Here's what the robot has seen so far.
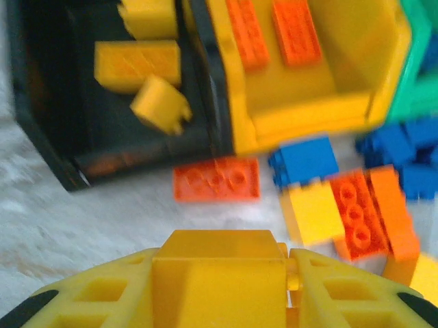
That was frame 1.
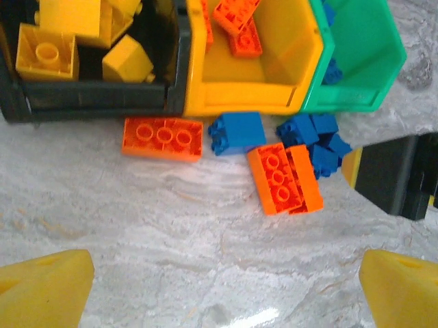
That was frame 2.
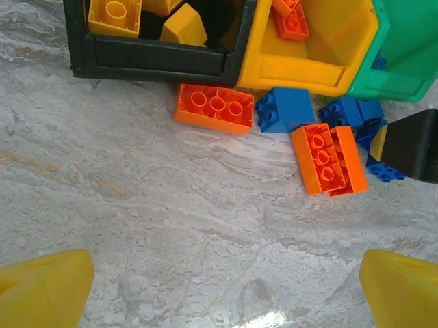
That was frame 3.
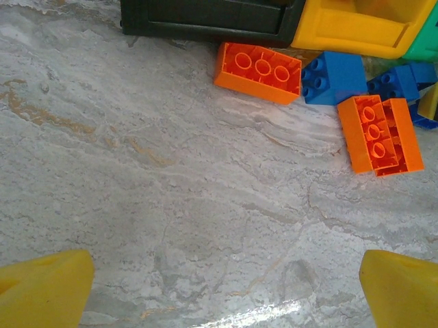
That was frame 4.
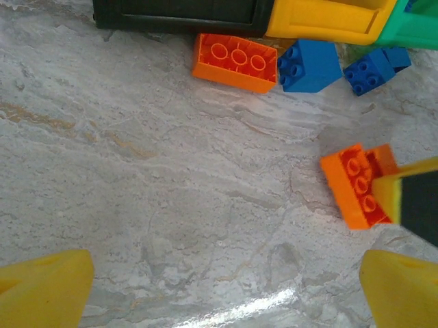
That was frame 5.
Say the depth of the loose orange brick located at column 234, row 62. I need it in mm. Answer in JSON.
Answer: {"result_mm": 198}
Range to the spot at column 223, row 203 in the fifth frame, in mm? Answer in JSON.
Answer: {"result_mm": 198}
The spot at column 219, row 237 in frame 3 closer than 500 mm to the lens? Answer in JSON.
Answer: {"result": true}
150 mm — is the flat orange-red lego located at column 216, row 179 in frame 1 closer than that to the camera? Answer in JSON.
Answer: {"result": false}
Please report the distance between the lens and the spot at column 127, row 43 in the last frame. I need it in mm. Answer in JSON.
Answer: {"result_mm": 194}
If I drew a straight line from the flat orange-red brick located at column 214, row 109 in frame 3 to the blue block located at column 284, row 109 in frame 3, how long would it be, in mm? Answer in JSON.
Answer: {"result_mm": 62}
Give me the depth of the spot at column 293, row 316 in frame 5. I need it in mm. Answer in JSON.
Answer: {"result_mm": 200}
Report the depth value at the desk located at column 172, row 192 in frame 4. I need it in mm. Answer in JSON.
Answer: {"result_mm": 180}
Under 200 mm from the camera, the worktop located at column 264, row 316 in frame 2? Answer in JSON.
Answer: {"result": false}
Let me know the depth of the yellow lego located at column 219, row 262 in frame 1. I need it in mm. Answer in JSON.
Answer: {"result_mm": 75}
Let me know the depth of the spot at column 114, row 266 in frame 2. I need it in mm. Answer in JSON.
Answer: {"result_mm": 201}
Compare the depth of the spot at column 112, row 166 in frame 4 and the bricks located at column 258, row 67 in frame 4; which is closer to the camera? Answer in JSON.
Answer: {"result": "spot at column 112, row 166 in frame 4"}
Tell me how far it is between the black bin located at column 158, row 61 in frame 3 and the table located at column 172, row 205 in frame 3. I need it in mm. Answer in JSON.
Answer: {"result_mm": 107}
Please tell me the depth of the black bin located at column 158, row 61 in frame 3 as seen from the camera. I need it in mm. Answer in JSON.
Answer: {"result_mm": 190}
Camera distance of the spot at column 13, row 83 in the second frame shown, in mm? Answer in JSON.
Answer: {"result_mm": 160}
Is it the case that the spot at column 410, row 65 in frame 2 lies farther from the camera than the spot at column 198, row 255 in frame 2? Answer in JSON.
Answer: {"result": true}
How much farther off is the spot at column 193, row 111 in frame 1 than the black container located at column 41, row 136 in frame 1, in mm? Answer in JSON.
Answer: {"result_mm": 73}
